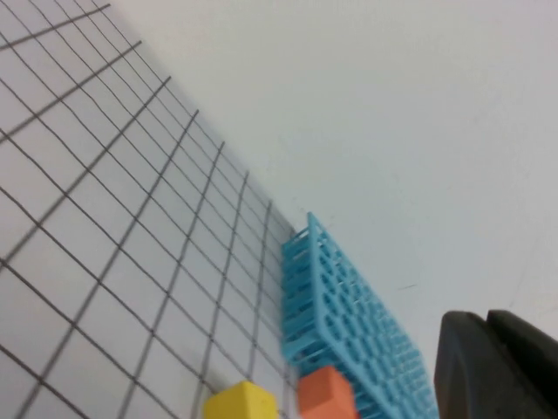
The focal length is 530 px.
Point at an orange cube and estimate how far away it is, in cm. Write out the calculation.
Position in the image: (326, 397)
Edge pixels: (298, 392), (351, 392)
Size in the image = 351 - 298 = 53 px
Physical size ~ 4.6 cm
Depth = focal length * physical size / size in the image = 530 * 4.6 / 53 = 46.0 cm
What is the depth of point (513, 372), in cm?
8.5
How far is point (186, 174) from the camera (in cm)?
50.0
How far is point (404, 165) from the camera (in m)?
0.655
